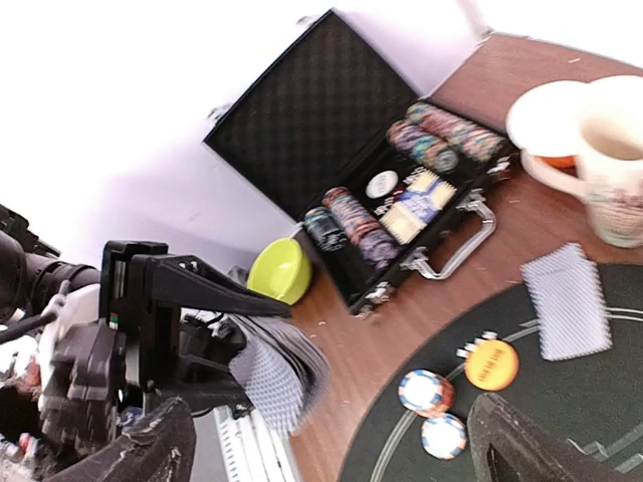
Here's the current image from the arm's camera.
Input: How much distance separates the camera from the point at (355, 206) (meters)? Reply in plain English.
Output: The point at (355, 206) sits about 0.479 m away.
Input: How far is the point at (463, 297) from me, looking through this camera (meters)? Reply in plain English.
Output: Its depth is about 0.346 m.
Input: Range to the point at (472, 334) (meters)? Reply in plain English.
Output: 0.315 m.
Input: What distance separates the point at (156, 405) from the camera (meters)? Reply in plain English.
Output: Somewhere near 0.151 m.
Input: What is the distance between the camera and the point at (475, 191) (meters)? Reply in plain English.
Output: It's 0.364 m away.
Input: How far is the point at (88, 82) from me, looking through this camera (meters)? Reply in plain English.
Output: Its depth is about 0.405 m.
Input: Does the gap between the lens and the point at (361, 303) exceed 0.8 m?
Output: No.
